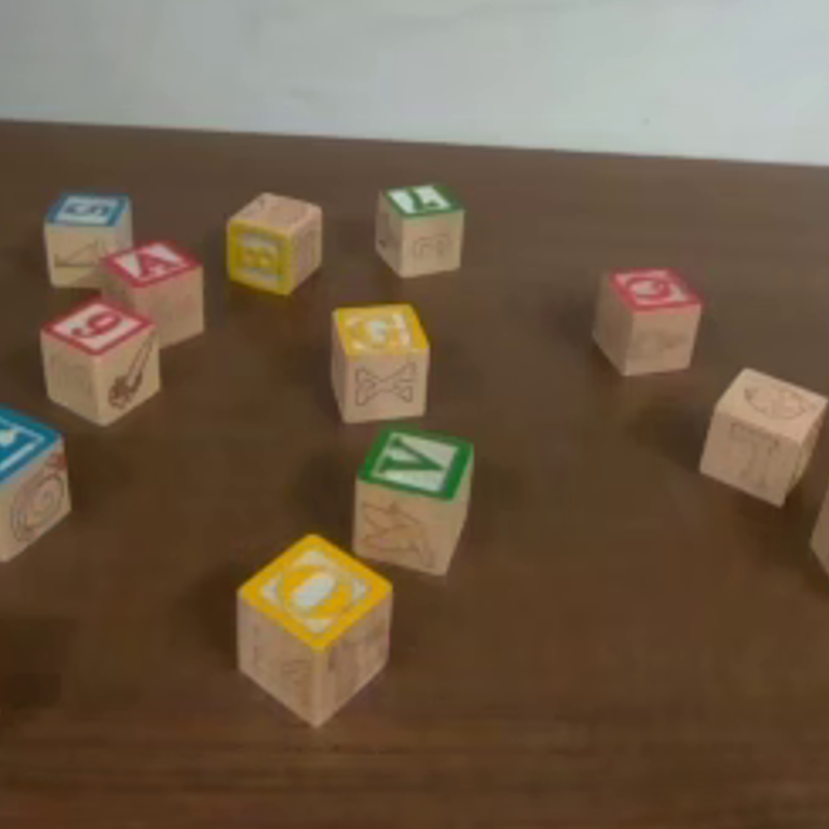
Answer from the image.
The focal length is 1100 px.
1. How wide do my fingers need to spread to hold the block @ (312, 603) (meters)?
It's about 0.04 meters across.
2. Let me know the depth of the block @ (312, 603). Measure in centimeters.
I'd say 29 centimeters.
